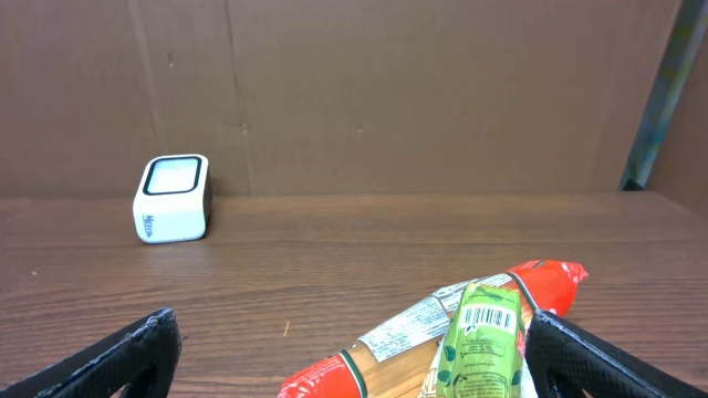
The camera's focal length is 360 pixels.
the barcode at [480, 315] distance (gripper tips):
174 mm
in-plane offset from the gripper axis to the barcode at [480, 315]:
86 mm to the right and 100 mm down
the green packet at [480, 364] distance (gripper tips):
150 mm
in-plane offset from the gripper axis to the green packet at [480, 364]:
76 mm to the right and 104 mm down
